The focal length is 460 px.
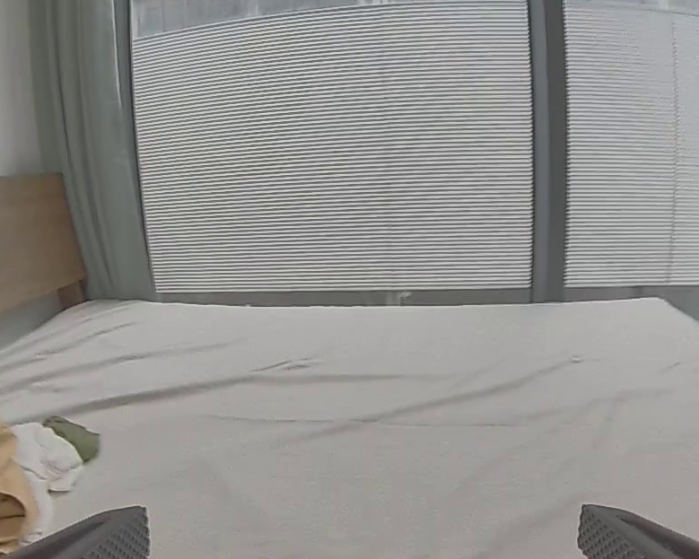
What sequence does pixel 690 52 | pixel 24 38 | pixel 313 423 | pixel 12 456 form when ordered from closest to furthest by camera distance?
1. pixel 12 456
2. pixel 313 423
3. pixel 690 52
4. pixel 24 38

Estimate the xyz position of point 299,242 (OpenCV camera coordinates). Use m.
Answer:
(-0.169, -0.124, 1.550)

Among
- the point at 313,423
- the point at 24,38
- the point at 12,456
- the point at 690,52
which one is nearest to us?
the point at 12,456

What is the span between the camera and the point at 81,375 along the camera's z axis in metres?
0.967

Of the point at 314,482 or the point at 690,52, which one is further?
the point at 690,52

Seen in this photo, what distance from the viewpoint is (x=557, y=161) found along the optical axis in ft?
4.205

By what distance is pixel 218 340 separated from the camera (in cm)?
116.4

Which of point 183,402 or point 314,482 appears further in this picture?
point 183,402

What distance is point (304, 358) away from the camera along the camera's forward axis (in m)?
1.041

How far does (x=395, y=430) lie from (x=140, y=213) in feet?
3.957

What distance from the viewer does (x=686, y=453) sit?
572mm

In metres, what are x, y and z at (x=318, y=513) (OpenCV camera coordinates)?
(-0.041, 0.299, 0.555)

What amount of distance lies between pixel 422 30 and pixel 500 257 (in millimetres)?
780

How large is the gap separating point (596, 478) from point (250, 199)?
1.311 metres

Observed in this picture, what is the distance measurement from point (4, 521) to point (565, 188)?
4.871 ft

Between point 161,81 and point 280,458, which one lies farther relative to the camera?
point 161,81

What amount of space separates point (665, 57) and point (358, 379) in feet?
4.333

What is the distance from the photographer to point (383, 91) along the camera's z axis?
1417 mm

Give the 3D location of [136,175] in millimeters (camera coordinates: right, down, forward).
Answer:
(-752, -366, 1538)

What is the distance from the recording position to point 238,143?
4.961 ft

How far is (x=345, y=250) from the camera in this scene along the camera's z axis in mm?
1535

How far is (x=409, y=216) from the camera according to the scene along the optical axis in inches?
58.67

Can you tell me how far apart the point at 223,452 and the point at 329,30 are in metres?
1.295
